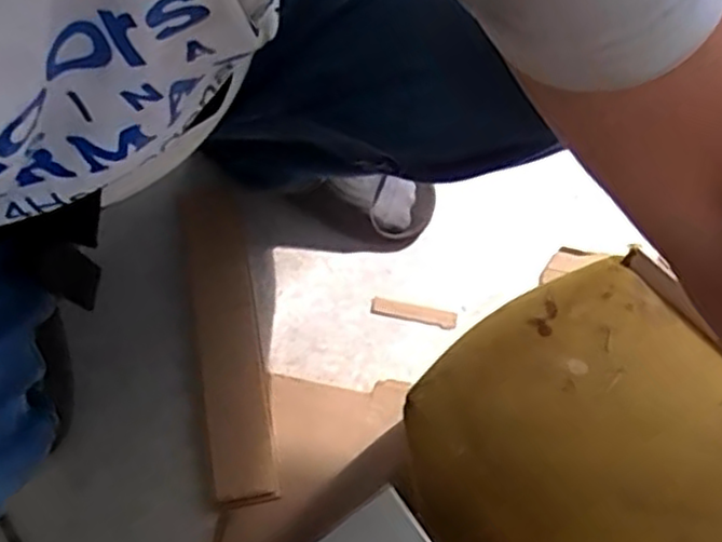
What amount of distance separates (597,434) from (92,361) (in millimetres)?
507

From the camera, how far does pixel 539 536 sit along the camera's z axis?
487 mm

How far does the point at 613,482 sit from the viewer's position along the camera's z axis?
1.560ft

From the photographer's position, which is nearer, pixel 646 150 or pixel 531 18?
pixel 531 18

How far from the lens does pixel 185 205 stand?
0.826m

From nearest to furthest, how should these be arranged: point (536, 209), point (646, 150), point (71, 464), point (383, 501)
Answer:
point (646, 150)
point (383, 501)
point (71, 464)
point (536, 209)

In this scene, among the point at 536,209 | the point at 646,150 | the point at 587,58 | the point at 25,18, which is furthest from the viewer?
the point at 536,209

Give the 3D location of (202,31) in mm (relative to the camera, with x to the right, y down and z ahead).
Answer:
(-63, -95, 308)

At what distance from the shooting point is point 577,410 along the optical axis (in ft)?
1.617

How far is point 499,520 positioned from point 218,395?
353 millimetres

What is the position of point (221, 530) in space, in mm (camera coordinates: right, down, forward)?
(-126, 236, 714)

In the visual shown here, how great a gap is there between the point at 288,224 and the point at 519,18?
0.555m

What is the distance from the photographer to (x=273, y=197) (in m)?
0.823

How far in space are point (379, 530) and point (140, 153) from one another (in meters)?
0.240

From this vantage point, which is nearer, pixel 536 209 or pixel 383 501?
pixel 383 501

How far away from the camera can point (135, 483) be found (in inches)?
28.95

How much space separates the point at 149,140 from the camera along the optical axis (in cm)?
37.5

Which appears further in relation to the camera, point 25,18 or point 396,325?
point 396,325

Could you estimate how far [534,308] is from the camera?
1.809 feet

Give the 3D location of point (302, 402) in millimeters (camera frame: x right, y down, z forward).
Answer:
(-56, 127, 758)

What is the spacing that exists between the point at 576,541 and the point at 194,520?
0.378 m

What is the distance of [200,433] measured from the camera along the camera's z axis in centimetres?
75.2

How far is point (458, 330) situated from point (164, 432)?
0.992 feet
